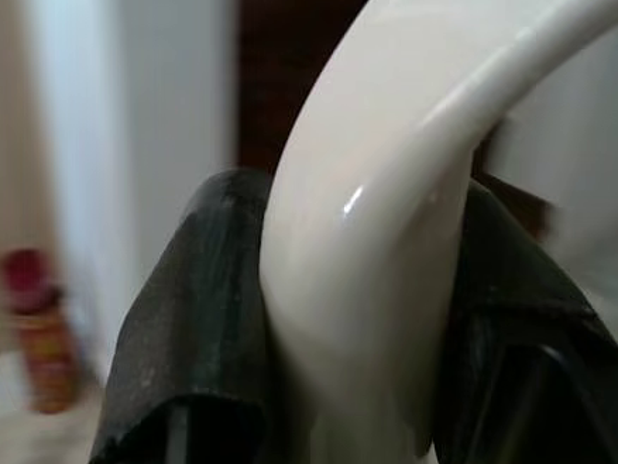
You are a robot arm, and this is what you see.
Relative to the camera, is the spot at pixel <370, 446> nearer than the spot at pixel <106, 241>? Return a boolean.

True

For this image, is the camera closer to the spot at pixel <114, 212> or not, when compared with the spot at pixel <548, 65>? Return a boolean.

False

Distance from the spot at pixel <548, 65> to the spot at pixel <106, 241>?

82.8 centimetres.

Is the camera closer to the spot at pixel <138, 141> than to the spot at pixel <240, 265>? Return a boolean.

False

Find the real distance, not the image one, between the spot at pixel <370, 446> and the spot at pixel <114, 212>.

78.2 centimetres.

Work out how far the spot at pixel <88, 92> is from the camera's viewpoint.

75.7 centimetres.

